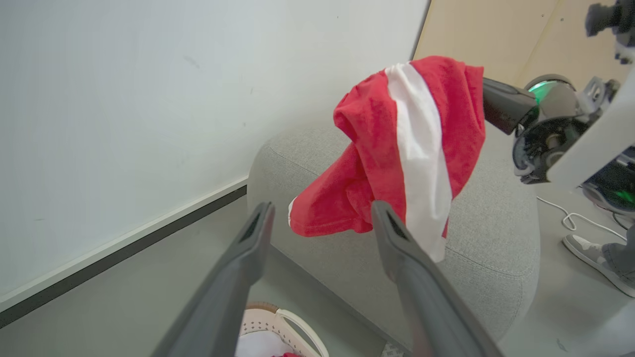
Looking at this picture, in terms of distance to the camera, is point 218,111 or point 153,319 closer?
point 153,319

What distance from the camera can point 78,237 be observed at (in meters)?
0.499

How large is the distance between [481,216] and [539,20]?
1.331 meters

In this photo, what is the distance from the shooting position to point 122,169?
1.686 ft

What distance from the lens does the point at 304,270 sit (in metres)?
0.570

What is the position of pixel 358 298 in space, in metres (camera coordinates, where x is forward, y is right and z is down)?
(0.457, 0.077, 0.207)

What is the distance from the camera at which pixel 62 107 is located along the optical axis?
39.0 cm

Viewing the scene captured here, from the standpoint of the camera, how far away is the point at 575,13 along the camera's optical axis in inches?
38.04

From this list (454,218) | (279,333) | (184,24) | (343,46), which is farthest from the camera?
(343,46)

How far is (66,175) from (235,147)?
390 mm

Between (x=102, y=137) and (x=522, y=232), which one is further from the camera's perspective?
(x=102, y=137)

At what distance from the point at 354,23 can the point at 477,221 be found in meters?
0.875

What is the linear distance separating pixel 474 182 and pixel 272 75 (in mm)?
603

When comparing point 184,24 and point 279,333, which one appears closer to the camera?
point 279,333

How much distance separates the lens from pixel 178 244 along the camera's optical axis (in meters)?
0.667

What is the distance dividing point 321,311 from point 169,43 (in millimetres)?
670

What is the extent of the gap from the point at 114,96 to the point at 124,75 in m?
0.045

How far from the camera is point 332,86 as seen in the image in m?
0.979

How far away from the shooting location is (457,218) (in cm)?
37.3

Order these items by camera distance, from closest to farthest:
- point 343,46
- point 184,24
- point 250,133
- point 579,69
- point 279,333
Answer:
point 279,333
point 184,24
point 250,133
point 343,46
point 579,69

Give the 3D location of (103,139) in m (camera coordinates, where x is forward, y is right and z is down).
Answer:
(0.459, -0.421, -0.099)

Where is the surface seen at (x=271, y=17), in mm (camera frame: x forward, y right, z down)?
(627, -122, -456)

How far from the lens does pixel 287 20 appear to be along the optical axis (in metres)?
0.668
